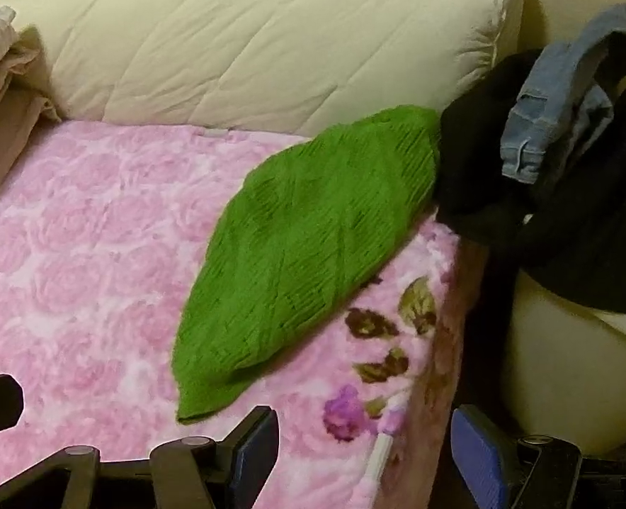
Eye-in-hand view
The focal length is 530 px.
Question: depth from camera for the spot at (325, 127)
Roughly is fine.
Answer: 82cm

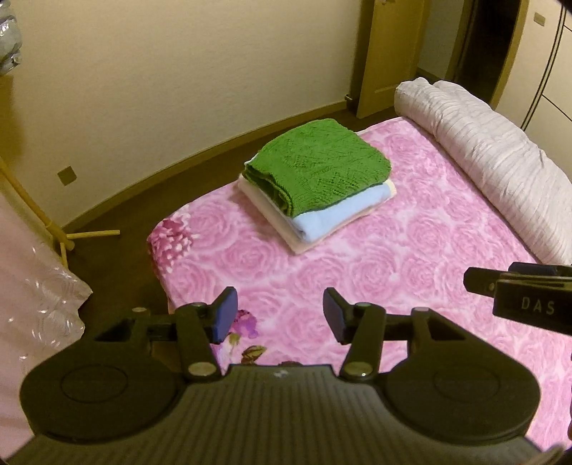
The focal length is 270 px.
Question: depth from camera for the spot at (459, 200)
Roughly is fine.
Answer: 67cm

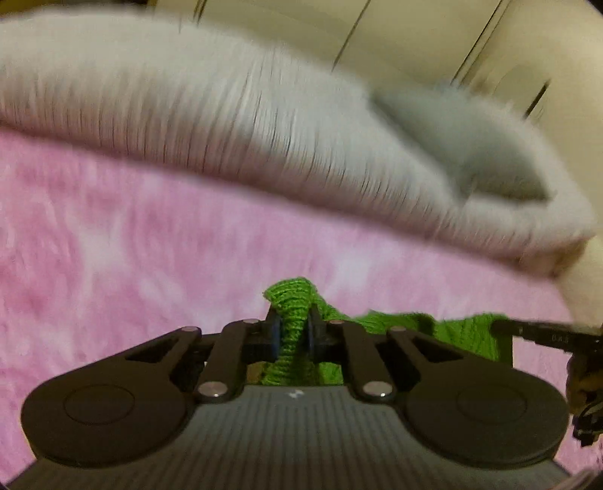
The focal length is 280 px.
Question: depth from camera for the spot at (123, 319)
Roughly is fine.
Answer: 17cm

